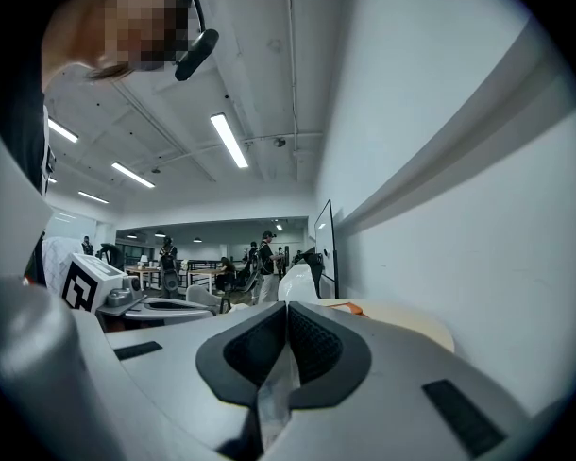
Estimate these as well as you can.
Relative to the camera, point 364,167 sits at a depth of 95 centimeters.
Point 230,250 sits 505 centimeters from the camera.
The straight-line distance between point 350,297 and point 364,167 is 157 centimeters.
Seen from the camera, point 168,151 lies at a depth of 258 centimeters.
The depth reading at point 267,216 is 369 centimeters.
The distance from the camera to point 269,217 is 369 centimeters.
